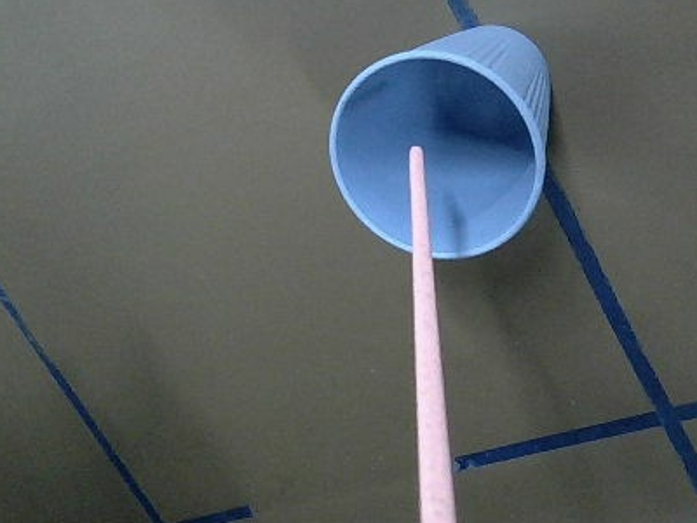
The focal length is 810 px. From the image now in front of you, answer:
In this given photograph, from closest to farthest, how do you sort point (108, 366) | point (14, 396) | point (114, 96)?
point (114, 96)
point (108, 366)
point (14, 396)

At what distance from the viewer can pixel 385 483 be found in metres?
0.54

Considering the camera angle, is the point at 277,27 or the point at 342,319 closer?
the point at 277,27

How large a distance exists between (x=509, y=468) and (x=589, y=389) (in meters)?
0.08

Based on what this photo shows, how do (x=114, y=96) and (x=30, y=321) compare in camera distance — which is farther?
(x=30, y=321)

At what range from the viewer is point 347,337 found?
1.614 feet

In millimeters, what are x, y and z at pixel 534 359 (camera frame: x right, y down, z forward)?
(103, 54, 450)

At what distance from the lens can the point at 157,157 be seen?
0.48 metres

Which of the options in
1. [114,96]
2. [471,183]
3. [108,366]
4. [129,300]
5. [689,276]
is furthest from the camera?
[108,366]

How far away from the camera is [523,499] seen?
49.8 cm

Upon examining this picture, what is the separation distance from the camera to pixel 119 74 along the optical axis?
0.47 metres

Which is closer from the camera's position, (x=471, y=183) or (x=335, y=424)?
(x=471, y=183)

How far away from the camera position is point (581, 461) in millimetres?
469

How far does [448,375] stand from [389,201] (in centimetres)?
17.1

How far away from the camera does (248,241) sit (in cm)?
48.7

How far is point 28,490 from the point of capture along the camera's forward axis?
27.17 inches

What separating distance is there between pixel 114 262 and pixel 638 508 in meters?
0.36

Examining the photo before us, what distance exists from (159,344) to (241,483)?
0.388ft

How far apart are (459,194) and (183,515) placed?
0.39m

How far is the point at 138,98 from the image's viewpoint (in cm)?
46.8

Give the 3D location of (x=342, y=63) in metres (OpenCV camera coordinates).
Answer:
(-0.003, -0.102, 0.411)

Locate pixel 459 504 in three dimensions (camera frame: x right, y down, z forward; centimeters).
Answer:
(7.0, 15.3, 52.0)

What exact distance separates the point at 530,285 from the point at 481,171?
8.6 centimetres
